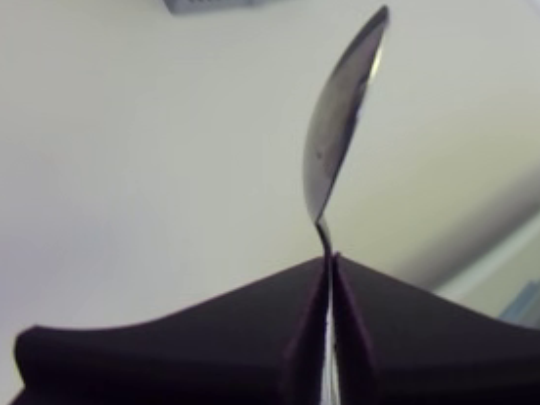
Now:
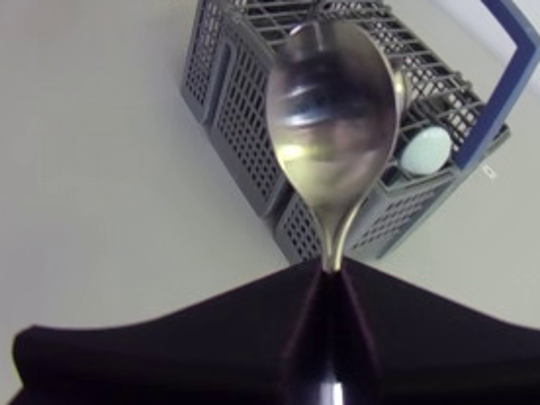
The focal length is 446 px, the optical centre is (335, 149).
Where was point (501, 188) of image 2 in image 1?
out of view
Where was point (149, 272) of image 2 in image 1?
out of view
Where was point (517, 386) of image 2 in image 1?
on the gripper
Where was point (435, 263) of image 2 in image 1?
[315, 25]
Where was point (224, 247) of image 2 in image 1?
out of view
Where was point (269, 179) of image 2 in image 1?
out of view
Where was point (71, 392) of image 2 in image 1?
on the gripper
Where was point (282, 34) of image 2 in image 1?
out of view
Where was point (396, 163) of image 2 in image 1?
out of view
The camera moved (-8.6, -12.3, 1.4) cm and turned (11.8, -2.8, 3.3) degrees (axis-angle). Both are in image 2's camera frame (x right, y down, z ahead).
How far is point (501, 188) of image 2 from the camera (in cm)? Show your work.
Same point in image 1: out of view, so can't triangulate
Estimated depth ≈ 46.8 cm
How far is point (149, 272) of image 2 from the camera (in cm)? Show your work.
Same point in image 1: out of view, so can't triangulate
Estimated depth ≈ 26.2 cm
